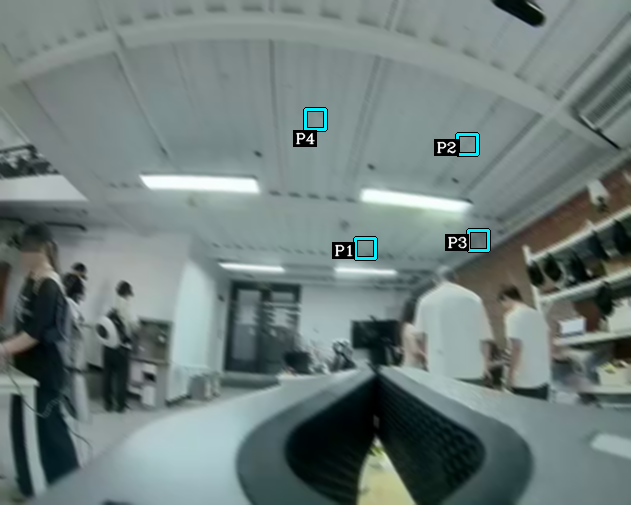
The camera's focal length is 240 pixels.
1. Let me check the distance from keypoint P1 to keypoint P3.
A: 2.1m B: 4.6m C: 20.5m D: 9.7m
A
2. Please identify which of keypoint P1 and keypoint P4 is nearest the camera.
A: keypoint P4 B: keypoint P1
A
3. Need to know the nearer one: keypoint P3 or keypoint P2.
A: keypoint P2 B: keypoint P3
A
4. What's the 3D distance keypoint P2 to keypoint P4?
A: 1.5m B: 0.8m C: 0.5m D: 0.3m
A
